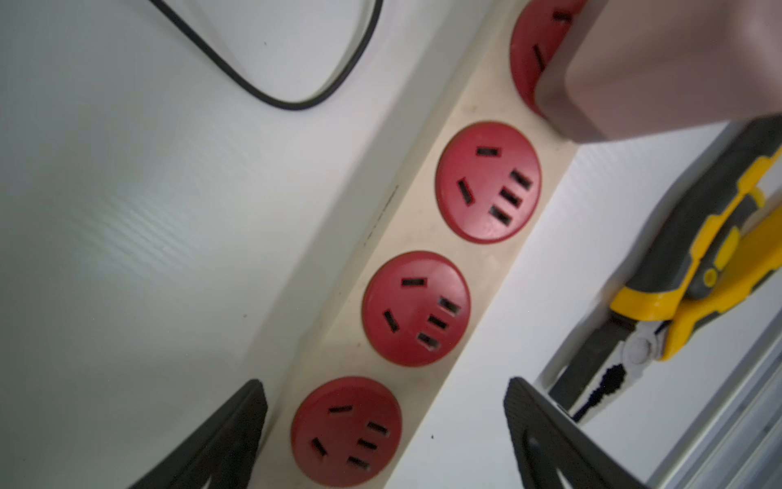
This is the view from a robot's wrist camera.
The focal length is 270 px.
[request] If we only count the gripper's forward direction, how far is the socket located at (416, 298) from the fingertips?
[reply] About 6 millimeters.
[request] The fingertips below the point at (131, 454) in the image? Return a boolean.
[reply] False.
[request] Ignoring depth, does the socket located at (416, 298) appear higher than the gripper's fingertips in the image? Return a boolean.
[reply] True.
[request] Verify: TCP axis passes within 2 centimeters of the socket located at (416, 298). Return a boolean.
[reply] False
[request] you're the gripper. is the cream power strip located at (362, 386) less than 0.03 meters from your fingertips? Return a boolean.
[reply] True
